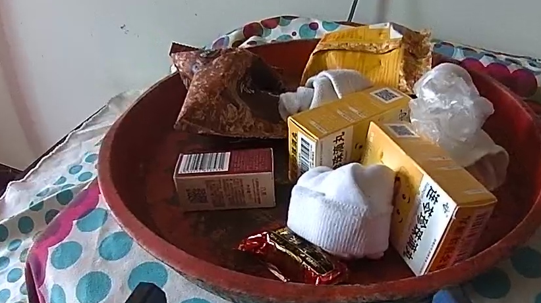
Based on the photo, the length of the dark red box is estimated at 6 cm.
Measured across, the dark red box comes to 4 cm.
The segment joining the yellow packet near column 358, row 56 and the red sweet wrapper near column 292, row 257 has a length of 20 cm.
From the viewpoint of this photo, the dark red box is 25 cm away.
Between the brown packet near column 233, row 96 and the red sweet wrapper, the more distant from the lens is the brown packet.
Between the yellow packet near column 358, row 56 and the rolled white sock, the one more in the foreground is the rolled white sock.
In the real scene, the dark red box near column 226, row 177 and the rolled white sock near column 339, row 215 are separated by 8 cm, point to point.
